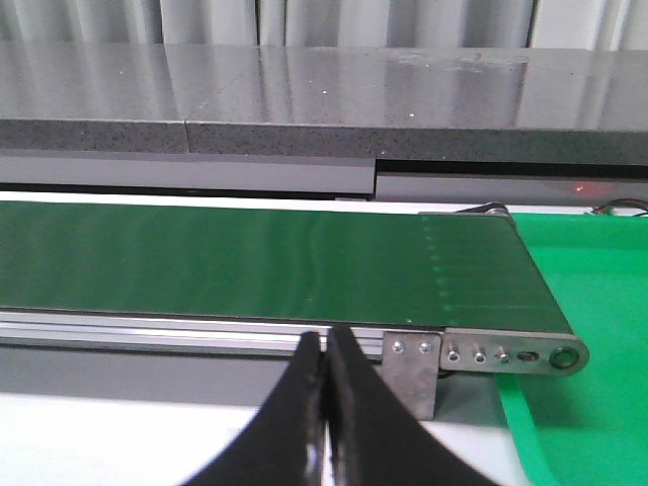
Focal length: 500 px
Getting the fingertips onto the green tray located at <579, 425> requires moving 6.1 in right, 5.8 in down and 5.9 in forward.
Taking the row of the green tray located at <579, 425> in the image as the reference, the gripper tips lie above it.
